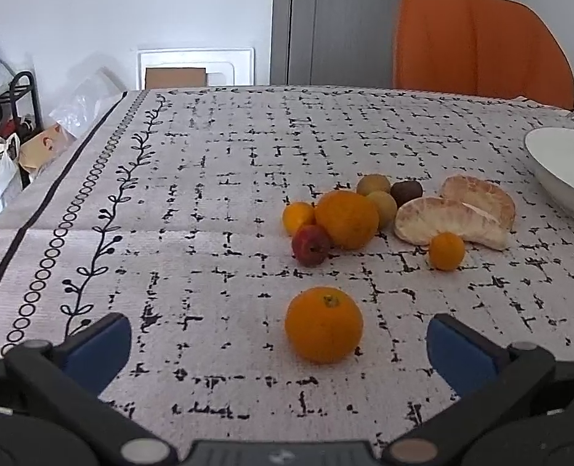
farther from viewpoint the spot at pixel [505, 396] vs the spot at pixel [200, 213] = the spot at pixel [200, 213]
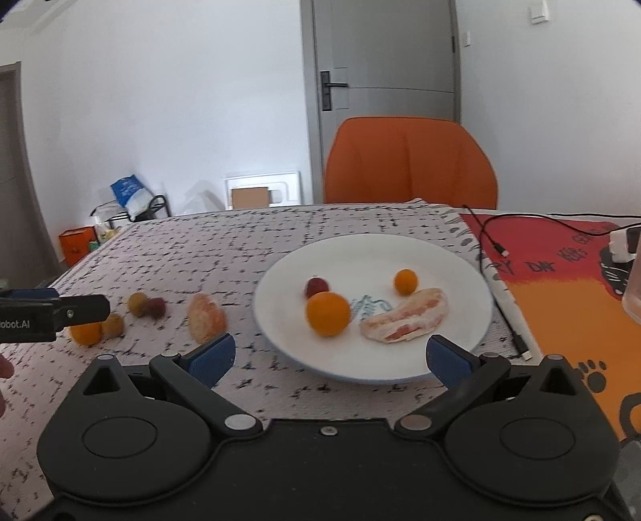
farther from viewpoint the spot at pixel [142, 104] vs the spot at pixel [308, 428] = the spot at pixel [142, 104]
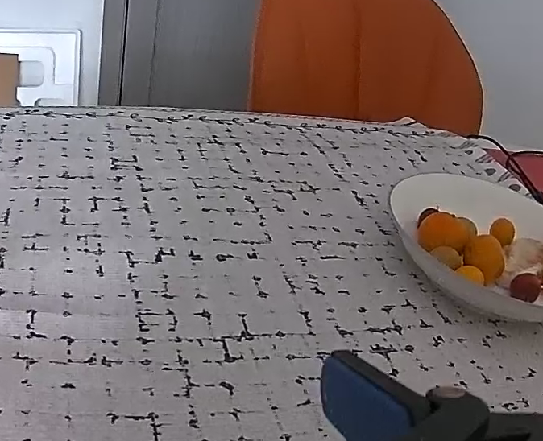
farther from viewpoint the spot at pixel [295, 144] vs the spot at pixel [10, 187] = the spot at pixel [295, 144]
